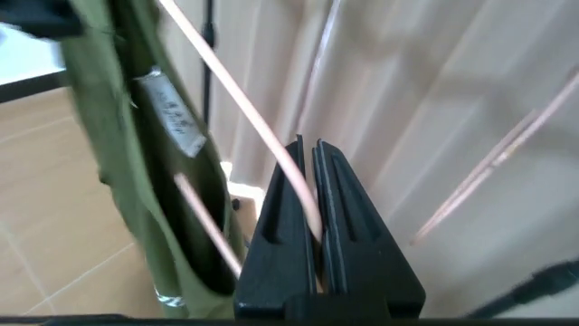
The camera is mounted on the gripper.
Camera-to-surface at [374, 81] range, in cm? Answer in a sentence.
The distance from the camera to the surface at [374, 81] is 74.4 cm.
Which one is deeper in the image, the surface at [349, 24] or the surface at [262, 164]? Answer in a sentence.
Of the surface at [262, 164] and the surface at [349, 24], the more distant from the viewpoint is the surface at [262, 164].
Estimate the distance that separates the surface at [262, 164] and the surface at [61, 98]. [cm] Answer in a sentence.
In the real scene, the surface at [262, 164] and the surface at [61, 98] are separated by 117.4 cm, point to point.
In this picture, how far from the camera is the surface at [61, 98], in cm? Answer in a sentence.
The z-distance from the camera to the surface at [61, 98] is 152.4 cm.
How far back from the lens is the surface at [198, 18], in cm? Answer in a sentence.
From the lens, the surface at [198, 18] is about 95.5 cm away.
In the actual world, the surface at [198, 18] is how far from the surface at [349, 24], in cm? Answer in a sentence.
A string stretched from the surface at [198, 18] to the surface at [349, 24] would measure 52.7 cm.
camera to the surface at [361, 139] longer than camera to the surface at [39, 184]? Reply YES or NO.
NO
